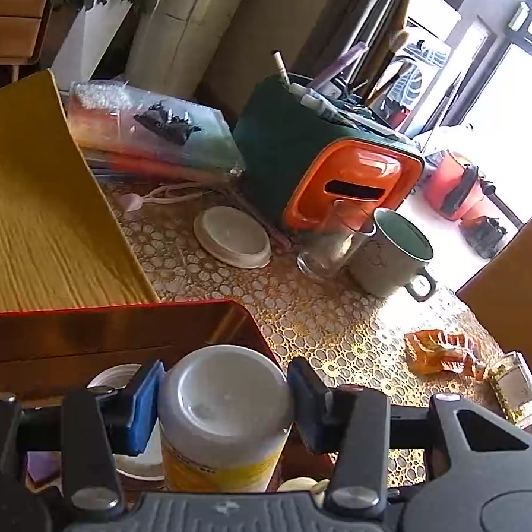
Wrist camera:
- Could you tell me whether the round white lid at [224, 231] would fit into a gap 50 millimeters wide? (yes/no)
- no
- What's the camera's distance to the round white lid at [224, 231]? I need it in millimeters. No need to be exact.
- Roughly 447 millimeters from the viewpoint.
